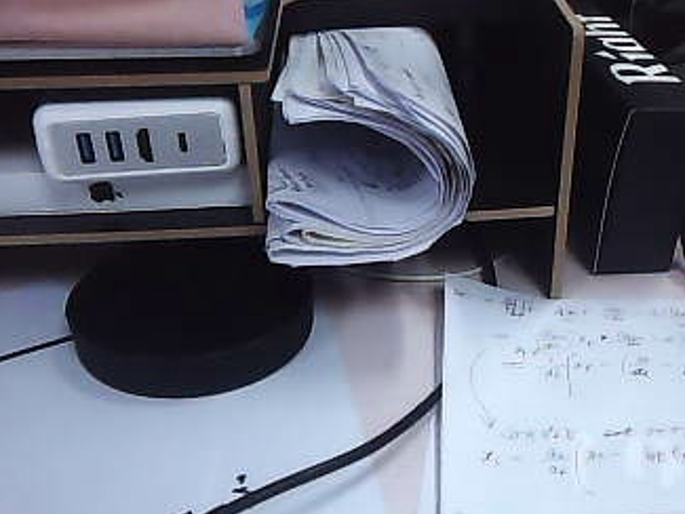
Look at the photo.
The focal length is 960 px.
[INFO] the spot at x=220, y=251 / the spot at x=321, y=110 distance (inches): 4.4
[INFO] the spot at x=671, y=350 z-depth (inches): 14.9
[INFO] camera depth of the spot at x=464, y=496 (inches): 12.3
